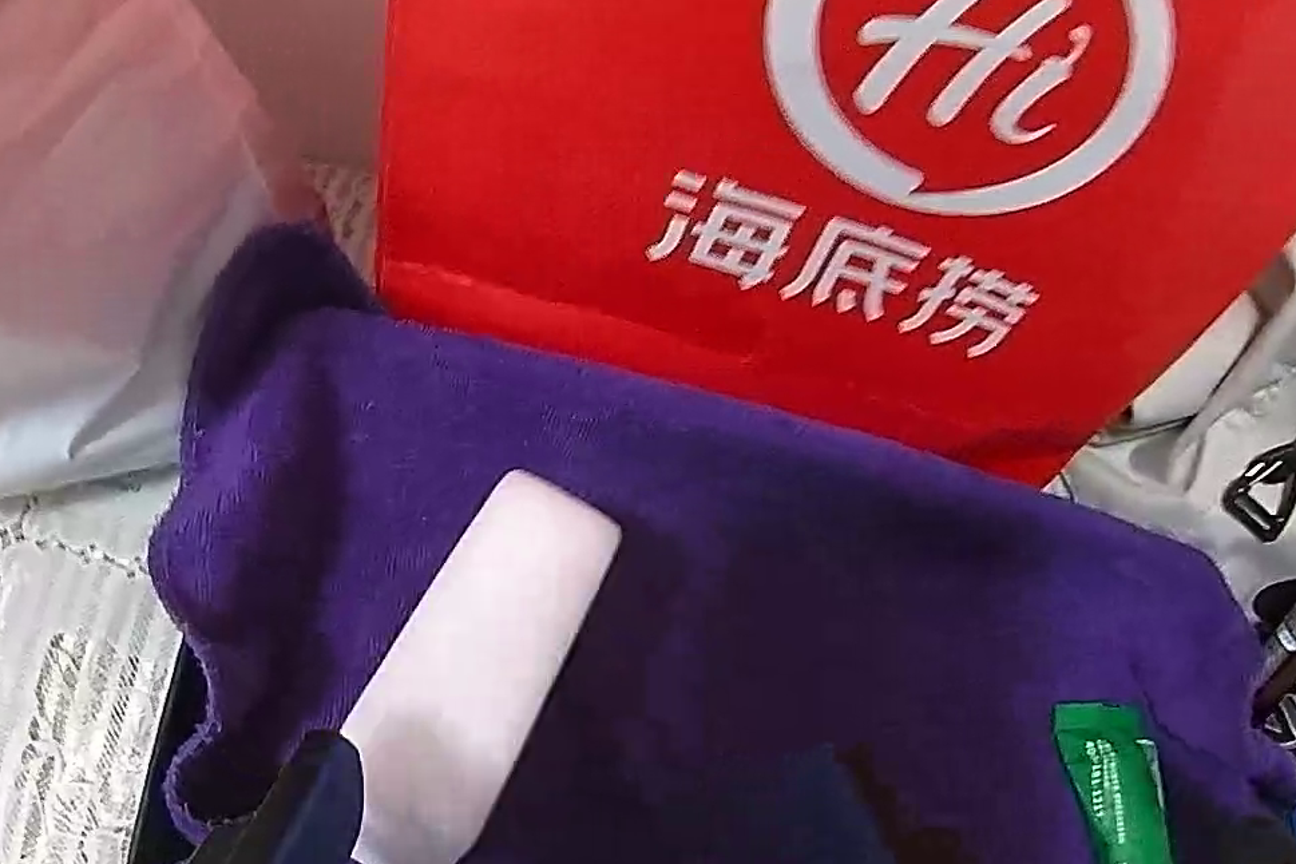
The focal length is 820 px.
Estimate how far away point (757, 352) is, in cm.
20.9
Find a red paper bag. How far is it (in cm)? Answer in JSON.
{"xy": [892, 7], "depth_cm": 12.2}
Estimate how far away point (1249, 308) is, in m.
0.202
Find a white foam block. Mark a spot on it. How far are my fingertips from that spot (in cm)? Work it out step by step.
Where the fingertips would meet: pixel (584, 749), depth ≈ 13.1 cm
White foam block: pixel (447, 713), depth ≈ 14.2 cm
Forward = object depth - fingertip depth = 14.2 - 13.1 = 1.1 cm
Right of the fingertips ≈ -2.4 cm
Down from the fingertips ≈ -0.3 cm
Straight-line distance = sqrt(forward^2 + right^2 + down^2) = sqrt(1.1^2 + (-2.4)^2 + (-0.3)^2) = 2.7 cm
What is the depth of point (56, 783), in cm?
16.7
